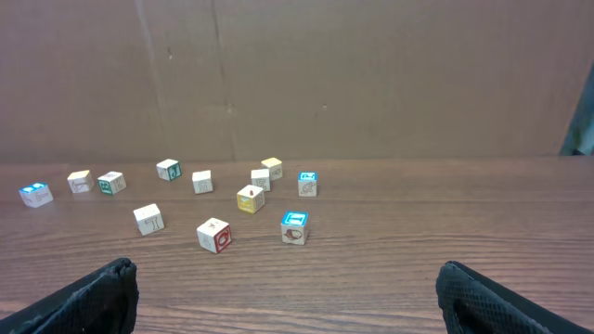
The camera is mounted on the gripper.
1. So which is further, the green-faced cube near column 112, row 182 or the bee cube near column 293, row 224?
The green-faced cube sits farther back.
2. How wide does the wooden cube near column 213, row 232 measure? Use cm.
Close to 4.6 cm.
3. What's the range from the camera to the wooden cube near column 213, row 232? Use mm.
About 377 mm.
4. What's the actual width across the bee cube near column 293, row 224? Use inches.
About 1.3 in, judging by the image.
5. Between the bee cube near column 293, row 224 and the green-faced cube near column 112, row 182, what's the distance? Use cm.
They're about 35.9 cm apart.
